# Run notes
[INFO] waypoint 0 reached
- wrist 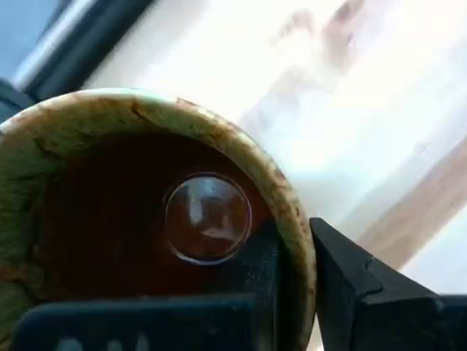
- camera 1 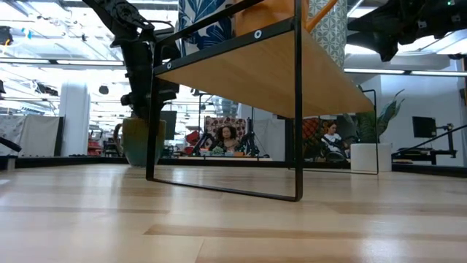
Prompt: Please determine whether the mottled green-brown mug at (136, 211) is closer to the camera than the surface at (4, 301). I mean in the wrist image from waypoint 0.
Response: No

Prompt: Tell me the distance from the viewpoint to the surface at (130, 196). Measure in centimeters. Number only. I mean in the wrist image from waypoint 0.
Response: 14.3

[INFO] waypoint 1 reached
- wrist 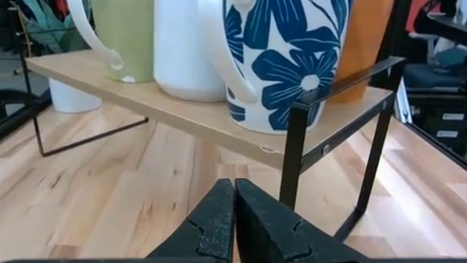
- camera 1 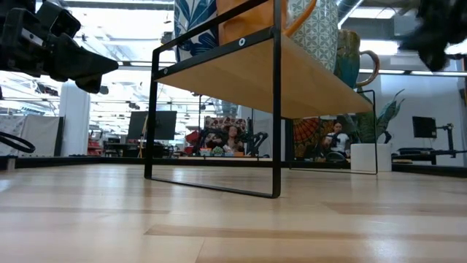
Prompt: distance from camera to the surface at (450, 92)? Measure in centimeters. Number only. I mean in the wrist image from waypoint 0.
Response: 17.3

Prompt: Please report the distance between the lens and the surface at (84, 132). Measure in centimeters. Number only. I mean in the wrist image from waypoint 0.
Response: 9.9

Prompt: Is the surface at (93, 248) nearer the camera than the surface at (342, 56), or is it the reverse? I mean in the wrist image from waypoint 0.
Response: surface at (93, 248)

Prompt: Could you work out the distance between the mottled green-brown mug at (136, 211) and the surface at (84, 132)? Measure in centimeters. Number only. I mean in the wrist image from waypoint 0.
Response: 5.8

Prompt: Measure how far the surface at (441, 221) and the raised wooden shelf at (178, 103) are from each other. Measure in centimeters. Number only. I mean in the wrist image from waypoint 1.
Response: 34.2

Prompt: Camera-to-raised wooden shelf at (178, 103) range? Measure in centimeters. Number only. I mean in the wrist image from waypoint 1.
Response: 28.0

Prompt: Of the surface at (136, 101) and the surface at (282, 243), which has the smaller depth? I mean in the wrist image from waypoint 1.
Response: surface at (282, 243)

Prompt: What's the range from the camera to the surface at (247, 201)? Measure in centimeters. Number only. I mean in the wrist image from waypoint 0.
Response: 15.0

